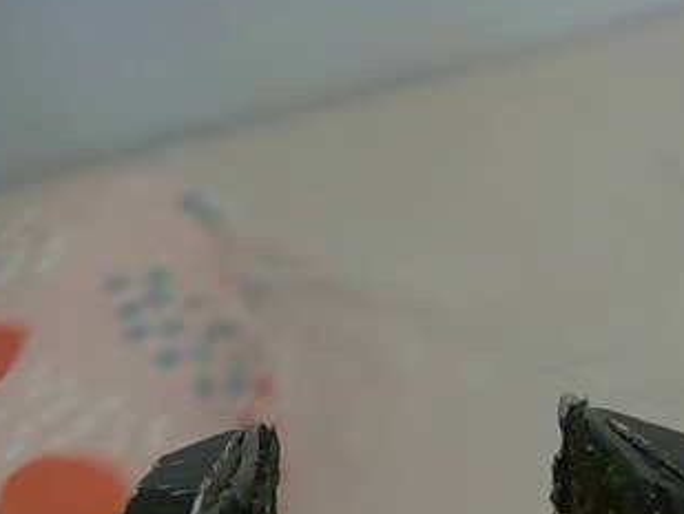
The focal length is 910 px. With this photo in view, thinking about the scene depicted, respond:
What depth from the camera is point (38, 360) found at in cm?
43.8

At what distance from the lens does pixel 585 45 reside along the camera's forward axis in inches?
39.26

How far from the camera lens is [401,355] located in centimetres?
63.5

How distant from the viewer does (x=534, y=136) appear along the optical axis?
868 millimetres

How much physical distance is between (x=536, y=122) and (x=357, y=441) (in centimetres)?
43.5

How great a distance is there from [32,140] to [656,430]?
3.099ft

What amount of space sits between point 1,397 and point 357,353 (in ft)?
0.942

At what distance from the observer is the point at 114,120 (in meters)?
0.967

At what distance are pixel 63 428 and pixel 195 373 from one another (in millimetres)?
89

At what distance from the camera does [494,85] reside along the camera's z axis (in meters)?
0.954

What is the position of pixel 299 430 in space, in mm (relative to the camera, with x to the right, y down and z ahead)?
(-28, 115, 585)

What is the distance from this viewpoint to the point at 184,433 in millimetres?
432

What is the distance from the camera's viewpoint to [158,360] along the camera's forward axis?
0.466m

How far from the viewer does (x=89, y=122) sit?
3.157 ft

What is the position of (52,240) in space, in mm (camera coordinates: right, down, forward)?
(-172, -9, 537)

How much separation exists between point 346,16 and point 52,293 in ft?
1.905

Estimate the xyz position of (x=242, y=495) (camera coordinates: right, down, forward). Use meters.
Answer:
(-0.010, 0.024, 0.088)

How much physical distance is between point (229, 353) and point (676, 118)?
540 mm
